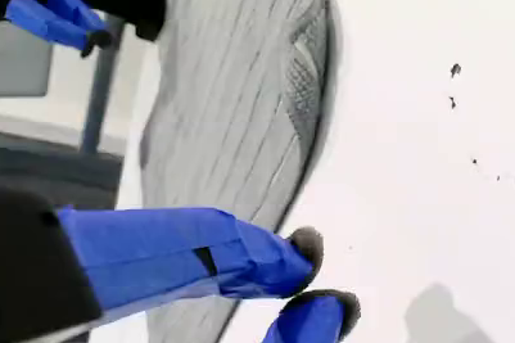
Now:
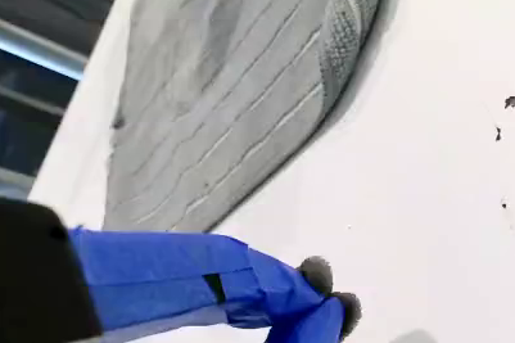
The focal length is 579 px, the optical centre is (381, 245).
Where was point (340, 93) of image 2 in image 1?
[315, 133]
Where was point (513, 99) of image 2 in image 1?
[456, 67]
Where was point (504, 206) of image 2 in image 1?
[474, 162]
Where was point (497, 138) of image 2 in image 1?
[452, 105]
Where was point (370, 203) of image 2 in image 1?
[362, 214]
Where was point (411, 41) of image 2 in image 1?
[361, 62]
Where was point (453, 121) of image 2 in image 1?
[412, 109]
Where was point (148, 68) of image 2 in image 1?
[160, 195]
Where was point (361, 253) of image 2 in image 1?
[365, 262]
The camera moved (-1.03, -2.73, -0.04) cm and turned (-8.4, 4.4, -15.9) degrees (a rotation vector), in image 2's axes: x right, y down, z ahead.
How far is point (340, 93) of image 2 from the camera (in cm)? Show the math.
In image 1: (315, 133)
Lens distortion: small
Without the rotation = (315, 133) rotated by (8.4, -4.4, 15.9) degrees = (313, 20)
Disparity in y = 20 - 93 = -73 px
Pixels from centre = 20 - 245 = -225 px
Depth = (focal length * move down - pixels from centre * move ahead) / disparity = (579 * (-2.73) - (-225) * (-0.04)) / (-73) = (-1580.67 - 9) / (-73) = -1589.67 / (-73) = 21.8 cm
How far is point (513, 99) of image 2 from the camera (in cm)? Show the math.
In image 1: (456, 67)
Lens distortion: small
Without the rotation = (456, 67) rotated by (8.4, -4.4, 15.9) degrees = (474, -4)
Disparity in y = -4 - 99 = -103 px
Pixels from centre = -4 - 245 = -249 px
Depth = (focal length * move down - pixels from centre * move ahead) / disparity = (579 * (-2.73) - (-249) * (-0.04)) / (-103) = (-1580.67 - 9.96) / (-103) = -1590.63 / (-103) = 15.4 cm
